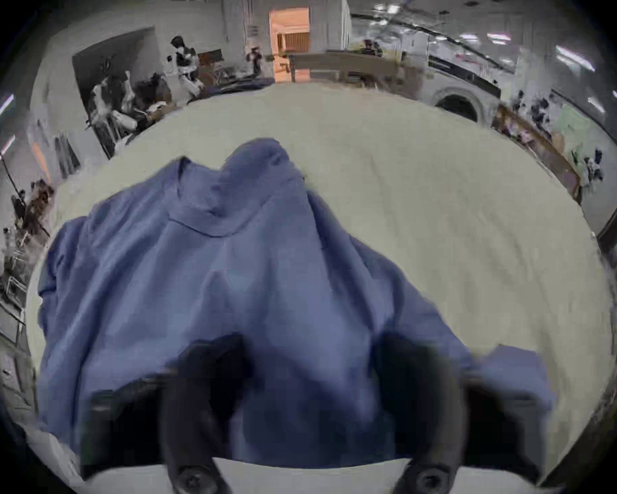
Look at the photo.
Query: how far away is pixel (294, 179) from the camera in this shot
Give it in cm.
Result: 18.5 centimeters.
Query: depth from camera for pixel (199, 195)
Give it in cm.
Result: 18.8 centimeters.
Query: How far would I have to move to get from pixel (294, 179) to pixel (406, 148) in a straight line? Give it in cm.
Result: 18.0 centimeters.
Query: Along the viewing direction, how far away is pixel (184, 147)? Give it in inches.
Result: 9.7 inches.
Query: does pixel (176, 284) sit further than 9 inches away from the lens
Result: No.
